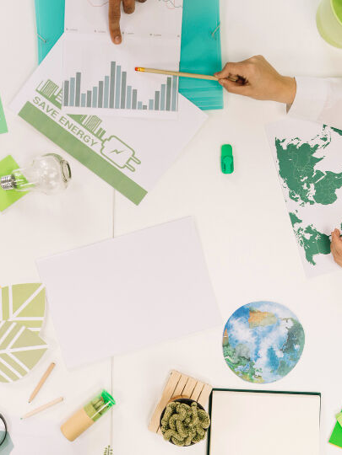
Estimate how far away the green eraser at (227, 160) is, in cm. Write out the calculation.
Opposite edges: (226, 143), (227, 174)
Actual span parallel to the image plane ≈ 7.3 cm
Span in pixels = √((227 - 226)² + (174 - 143)²) = 31 px
Focal length ≈ 460 px
Depth = focal length · actual span / span in pixels = 460 · 7.3 / 31 = 108.3 cm
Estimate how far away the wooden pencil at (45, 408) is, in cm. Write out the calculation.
Opposite edges: (21, 418), (63, 397)
Actual span parallel to the image plane ≈ 11.3 cm
Span in pixels = √((63 - 21)² + (418 - 397)²) = 47 px
Depth = focal length · actual span / span in pixels = 460 · 11.3 / 47 = 110.6 cm
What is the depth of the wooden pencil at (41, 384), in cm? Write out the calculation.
Opposite edges: (54, 362), (28, 402)
Actual span parallel to the image plane ≈ 11.4 cm
Span in pixels = √((54 - 28)² + (402 - 362)²) = 48 px
Depth = focal length · actual span / span in pixels = 460 · 11.4 / 48 = 109.2 cm
